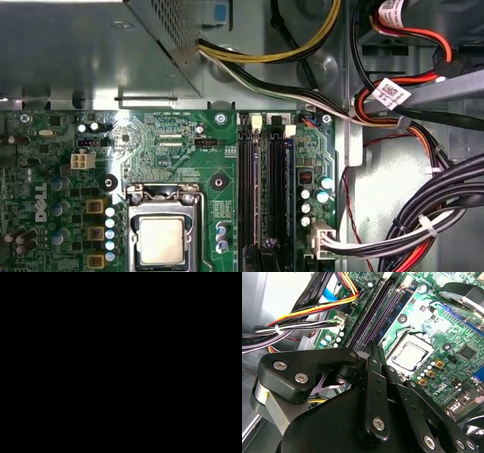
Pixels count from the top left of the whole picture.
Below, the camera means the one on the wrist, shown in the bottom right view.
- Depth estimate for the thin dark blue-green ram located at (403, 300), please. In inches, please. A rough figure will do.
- 7 inches
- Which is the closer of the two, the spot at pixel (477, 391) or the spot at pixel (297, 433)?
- The spot at pixel (297, 433)
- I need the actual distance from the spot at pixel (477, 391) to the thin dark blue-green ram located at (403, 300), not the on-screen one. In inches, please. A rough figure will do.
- 6 inches
